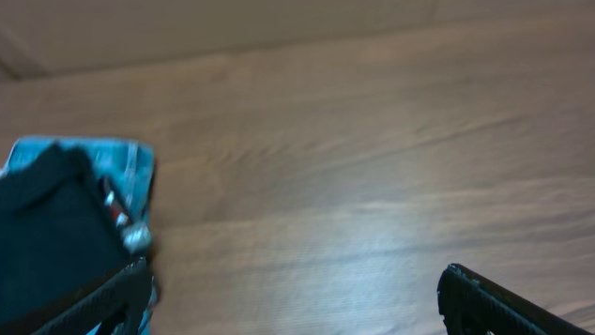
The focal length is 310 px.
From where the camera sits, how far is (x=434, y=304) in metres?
0.378

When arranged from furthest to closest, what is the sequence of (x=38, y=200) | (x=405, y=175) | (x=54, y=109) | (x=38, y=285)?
(x=54, y=109) → (x=405, y=175) → (x=38, y=200) → (x=38, y=285)

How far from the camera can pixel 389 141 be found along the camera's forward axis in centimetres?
50.0

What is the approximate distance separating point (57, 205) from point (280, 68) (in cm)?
42.6

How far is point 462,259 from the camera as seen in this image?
15.80 inches

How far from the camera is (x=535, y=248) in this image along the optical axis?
1.316 ft

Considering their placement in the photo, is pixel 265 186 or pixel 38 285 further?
pixel 265 186

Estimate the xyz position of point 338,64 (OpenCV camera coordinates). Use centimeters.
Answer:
(8.0, -20.2, 59.5)

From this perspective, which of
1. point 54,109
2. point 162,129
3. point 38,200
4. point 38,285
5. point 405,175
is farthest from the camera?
point 54,109

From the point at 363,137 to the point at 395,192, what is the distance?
10.9 cm

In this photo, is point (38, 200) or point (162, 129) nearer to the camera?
point (38, 200)

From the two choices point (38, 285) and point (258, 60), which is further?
point (258, 60)

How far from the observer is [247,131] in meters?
0.531

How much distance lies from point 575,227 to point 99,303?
54.6 cm

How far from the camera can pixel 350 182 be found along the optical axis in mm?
468

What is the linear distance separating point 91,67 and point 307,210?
0.564 metres

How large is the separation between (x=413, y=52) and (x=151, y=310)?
623mm

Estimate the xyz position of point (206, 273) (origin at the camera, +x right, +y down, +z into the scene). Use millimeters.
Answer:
(-124, 145, 416)

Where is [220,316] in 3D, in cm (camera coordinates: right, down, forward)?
(-9.9, 19.1, 38.8)

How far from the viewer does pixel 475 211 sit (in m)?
0.432

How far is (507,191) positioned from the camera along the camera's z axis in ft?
1.451

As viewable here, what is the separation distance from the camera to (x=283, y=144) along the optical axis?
1.679ft

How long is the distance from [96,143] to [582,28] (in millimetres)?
896
